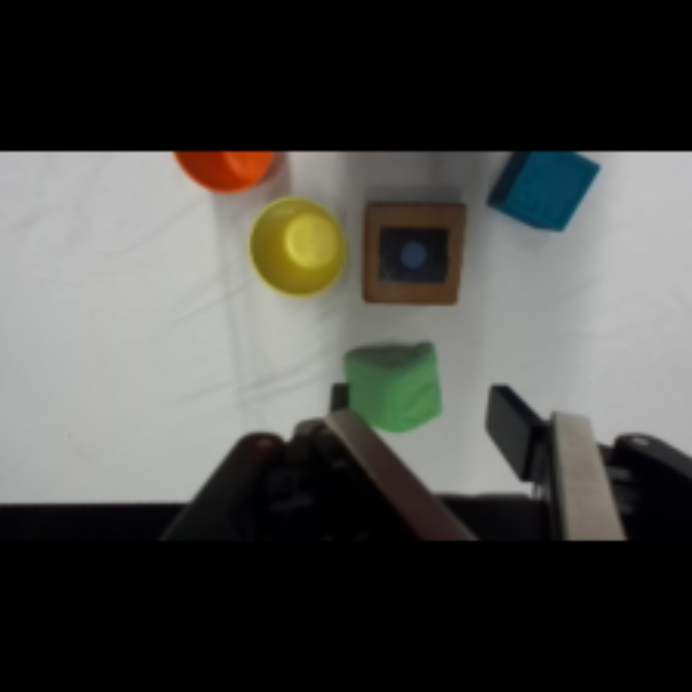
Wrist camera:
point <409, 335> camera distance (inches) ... 15.8
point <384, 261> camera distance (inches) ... 13.2
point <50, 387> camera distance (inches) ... 17.3
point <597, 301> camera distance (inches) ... 14.9
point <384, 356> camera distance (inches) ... 15.7
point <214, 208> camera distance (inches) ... 14.4
